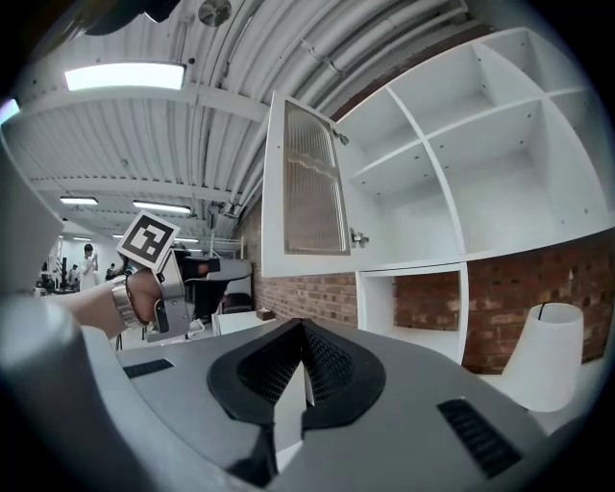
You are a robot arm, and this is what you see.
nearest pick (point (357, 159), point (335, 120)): Point (357, 159)
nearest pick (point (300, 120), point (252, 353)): Point (252, 353)
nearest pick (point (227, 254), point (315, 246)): Point (315, 246)
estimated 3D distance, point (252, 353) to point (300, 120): 23.6 inches
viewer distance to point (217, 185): 95.6 inches
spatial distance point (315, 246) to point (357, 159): 19.4 inches
